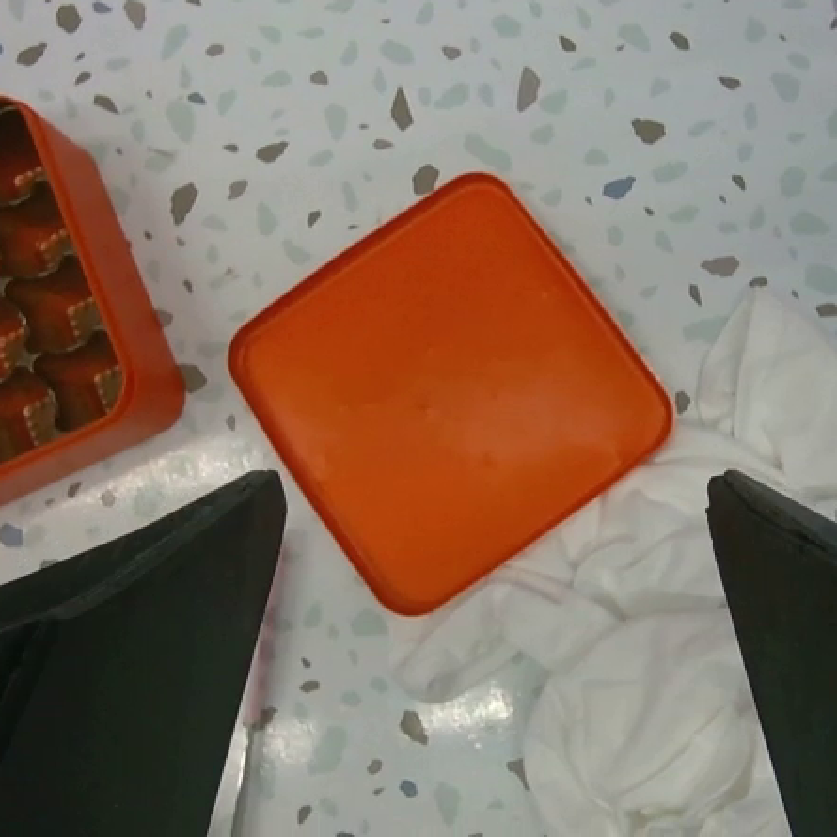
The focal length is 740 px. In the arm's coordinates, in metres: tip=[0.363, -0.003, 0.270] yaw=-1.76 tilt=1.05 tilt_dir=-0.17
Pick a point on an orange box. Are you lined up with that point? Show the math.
Orange box: at (0, 149)
Going straight down, the gripper lands at: (512, 513)
Error right in the picture ≈ -0.265 m
Error up in the picture ≈ 0.187 m
Picture right, in the arm's axes = (cos(yaw), sin(yaw)) = (cos(-1.76), sin(-1.76)) = (-0.188, -0.982)
Picture up, in the arm's axes = (-sin(yaw), cos(yaw)) = (0.982, -0.188)
Move = error right × picture right + error up × picture up = -0.265 × (-0.188, -0.982) + 0.187 × (0.982, -0.188) = (0.233, 0.225) m
Goal = tip + move = (0.363, -0.003) + (0.233, 0.225) = (0.596, 0.222) m
Length of the move = √(0.233² + 0.225²) = 0.324 m
Lined up (within 0.02 m)? 0.324 ≥ 0.02, so no
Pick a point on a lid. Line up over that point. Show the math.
Lid: at (448, 394)
Going straight down, the gripper lands at: (512, 513)
Error right in the picture ≈ -0.034 m
Error up in the picture ≈ 0.065 m
Picture right, in the arm's axes = (cos(yaw), sin(yaw)) = (cos(-1.76), sin(-1.76)) = (-0.188, -0.982)
Picture up, in the arm's axes = (-sin(yaw), cos(yaw)) = (0.982, -0.188)
Move = error right × picture right + error up × picture up = -0.034 × (-0.188, -0.982) + 0.065 × (0.982, -0.188) = (0.070, 0.021) m
Goal = tip + move = (0.363, -0.003) + (0.070, 0.021) = (0.433, 0.018) m
Length of the move = √(0.070² + 0.021²) = 0.073 m
Lined up to begin with (within 0.02 m)? 0.073 ≥ 0.02, so no
